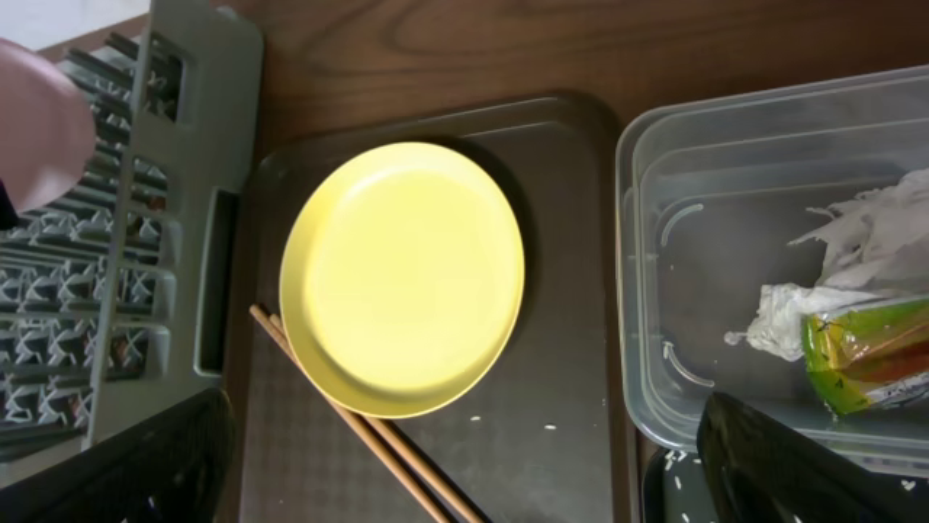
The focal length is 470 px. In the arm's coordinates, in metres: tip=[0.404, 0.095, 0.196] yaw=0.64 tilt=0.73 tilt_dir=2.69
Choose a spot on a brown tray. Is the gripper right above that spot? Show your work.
Brown tray: at (537, 472)
Where the gripper would land: (590, 384)
Error right in the image ≈ -0.033 m
Error up in the image ≈ -0.053 m
Image right, in the arm's axes = (cos(yaw), sin(yaw)) = (cos(0.64), sin(0.64)) = (0.802, 0.597)
Image up, in the arm's axes = (-sin(yaw), cos(yaw)) = (-0.597, 0.802)
Move = error right × image right + error up × image up = -0.033 × (0.802, 0.597) + (-0.053) × (-0.597, 0.802) = (0.005, -0.062) m
Target = tip + move = (0.404, 0.095) + (0.005, -0.062) = (0.409, 0.033) m
Distance to move = √(0.005² + (-0.062)²) = 0.062 m
Lined up (within 0.02 m)? 0.062 ≥ 0.02, so no
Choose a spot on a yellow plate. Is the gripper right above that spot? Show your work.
Yellow plate: at (401, 268)
Where the gripper would land: (590, 384)
Error right in the image ≈ -0.125 m
Error up in the image ≈ 0.076 m
Image right, in the arm's axes = (cos(yaw), sin(yaw)) = (cos(0.64), sin(0.64)) = (0.802, 0.597)
Image up, in the arm's axes = (-sin(yaw), cos(yaw)) = (-0.597, 0.802)
Move = error right × image right + error up × image up = -0.125 × (0.802, 0.597) + 0.076 × (-0.597, 0.802) = (-0.146, -0.014) m
Target = tip + move = (0.404, 0.095) + (-0.146, -0.014) = (0.258, 0.081) m
Distance to move = √((-0.146)² + (-0.014)²) = 0.147 m
Lined up (within 0.02 m)? 0.147 ≥ 0.02, so no
